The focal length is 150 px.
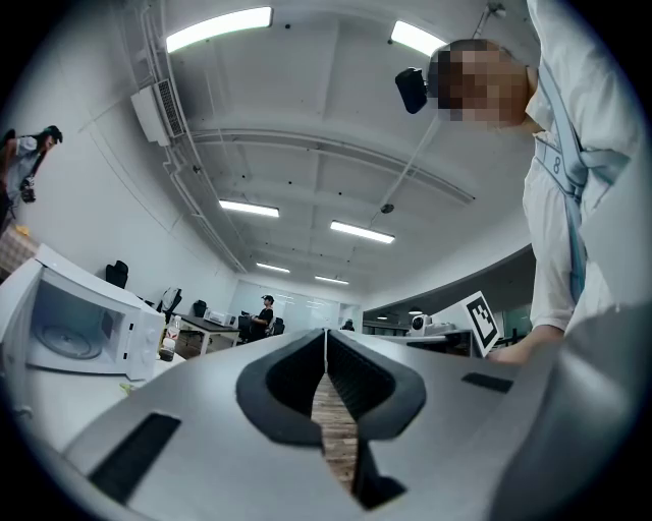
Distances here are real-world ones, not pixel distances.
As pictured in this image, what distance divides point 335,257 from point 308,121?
4.312 m

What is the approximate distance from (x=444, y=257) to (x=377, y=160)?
233.5cm

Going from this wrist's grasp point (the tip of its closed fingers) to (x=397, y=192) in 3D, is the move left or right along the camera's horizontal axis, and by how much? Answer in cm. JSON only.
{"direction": "right", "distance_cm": 133.3}

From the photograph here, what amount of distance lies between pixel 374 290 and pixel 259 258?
4.546 meters

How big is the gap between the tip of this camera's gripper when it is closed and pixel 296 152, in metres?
2.779

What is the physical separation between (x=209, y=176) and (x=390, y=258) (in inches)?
216.84

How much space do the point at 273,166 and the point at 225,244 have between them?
9.637 ft

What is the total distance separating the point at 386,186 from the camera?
253.8 centimetres

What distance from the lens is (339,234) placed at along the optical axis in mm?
4140

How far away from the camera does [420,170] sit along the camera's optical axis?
185.8 centimetres

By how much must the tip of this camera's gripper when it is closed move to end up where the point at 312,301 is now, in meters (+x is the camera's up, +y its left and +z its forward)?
(-1.642, 0.513, 5.489)

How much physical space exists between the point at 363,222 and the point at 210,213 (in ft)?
12.309

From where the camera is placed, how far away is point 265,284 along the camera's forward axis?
18.057 ft

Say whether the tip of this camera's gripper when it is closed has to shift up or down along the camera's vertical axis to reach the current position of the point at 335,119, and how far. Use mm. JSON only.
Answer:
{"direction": "up", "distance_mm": 1795}

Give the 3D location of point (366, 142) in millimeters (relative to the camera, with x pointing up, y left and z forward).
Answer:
(1554, -552, 1773)

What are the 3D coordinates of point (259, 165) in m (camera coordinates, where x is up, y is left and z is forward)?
(1.712, 1.241, 2.490)

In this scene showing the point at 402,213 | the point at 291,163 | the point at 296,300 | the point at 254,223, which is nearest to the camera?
the point at 291,163

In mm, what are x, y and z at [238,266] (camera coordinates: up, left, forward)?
(-326, 2979, 4852)

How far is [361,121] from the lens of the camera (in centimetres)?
153.0

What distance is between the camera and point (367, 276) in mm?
6277

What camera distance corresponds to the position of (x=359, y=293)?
601.6 centimetres

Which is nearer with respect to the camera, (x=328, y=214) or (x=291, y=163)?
(x=291, y=163)

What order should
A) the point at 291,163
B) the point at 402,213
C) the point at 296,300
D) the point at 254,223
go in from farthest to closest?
1. the point at 296,300
2. the point at 254,223
3. the point at 402,213
4. the point at 291,163

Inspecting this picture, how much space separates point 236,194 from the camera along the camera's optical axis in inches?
126.46

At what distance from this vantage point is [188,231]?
286.1 centimetres

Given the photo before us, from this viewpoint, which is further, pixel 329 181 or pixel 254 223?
pixel 254 223
